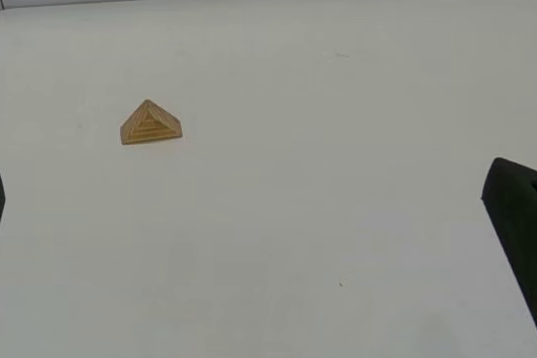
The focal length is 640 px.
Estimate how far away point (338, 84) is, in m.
0.552
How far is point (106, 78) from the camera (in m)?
0.585
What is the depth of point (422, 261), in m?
0.391
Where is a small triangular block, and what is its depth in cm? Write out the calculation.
Location: (150, 126)
Opposite edges: (122, 124), (174, 117)
Size in the image = √((174 − 122)² + (124 − 117)²) = 52 px
True size ≈ 4.2 cm
Depth = focal length × true size / size in the image = 640 × 4.2 / 52 = 51.7 cm
